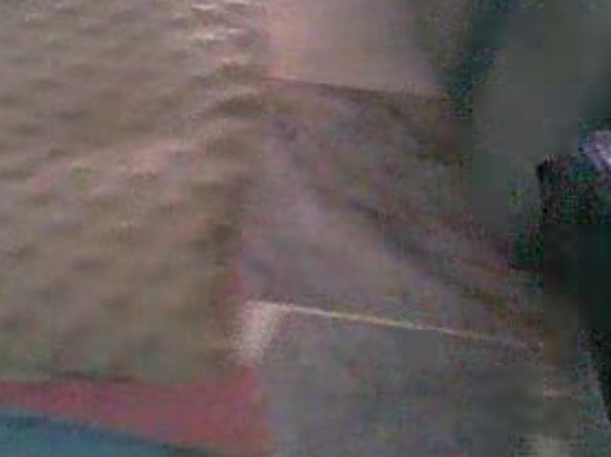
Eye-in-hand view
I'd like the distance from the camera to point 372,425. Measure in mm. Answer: Approximately 746 mm.
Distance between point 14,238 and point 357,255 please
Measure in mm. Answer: Approximately 537 mm.
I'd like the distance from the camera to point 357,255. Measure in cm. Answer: It's 84.3 cm away.
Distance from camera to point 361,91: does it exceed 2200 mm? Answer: no
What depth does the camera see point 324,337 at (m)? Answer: That's 0.792 m.
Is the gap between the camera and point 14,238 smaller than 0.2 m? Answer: no
